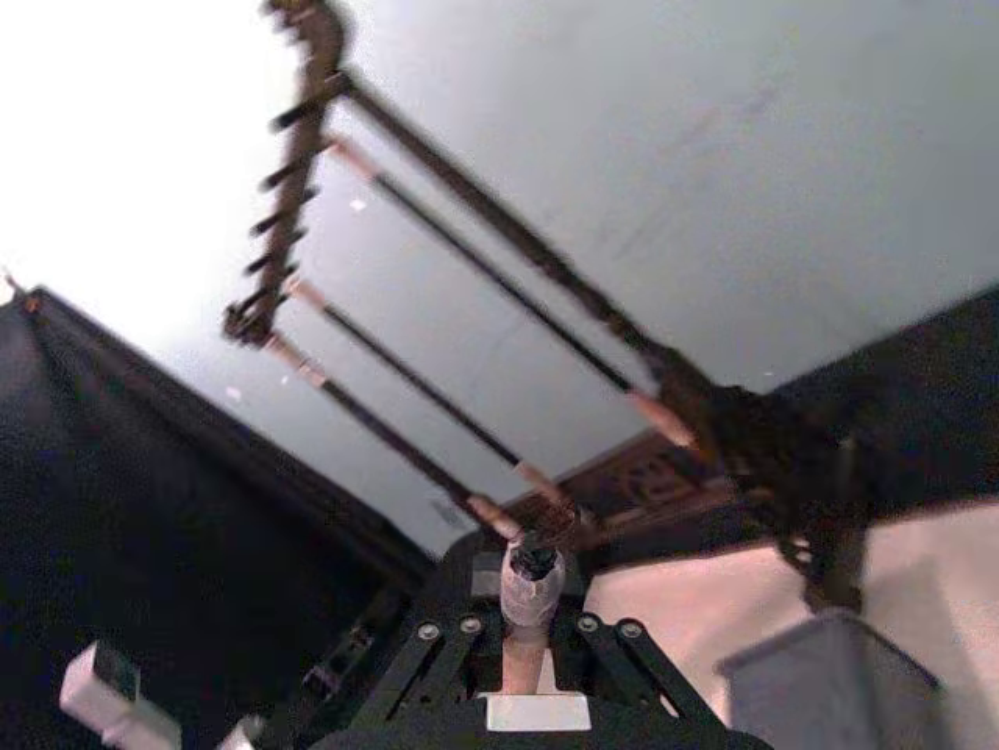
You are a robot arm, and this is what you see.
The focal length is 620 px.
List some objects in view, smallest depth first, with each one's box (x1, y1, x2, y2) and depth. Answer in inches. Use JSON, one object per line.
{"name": "gray plastic bin", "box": [716, 609, 949, 750], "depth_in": 8.1}
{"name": "black cloth", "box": [0, 292, 432, 750], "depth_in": 39.9}

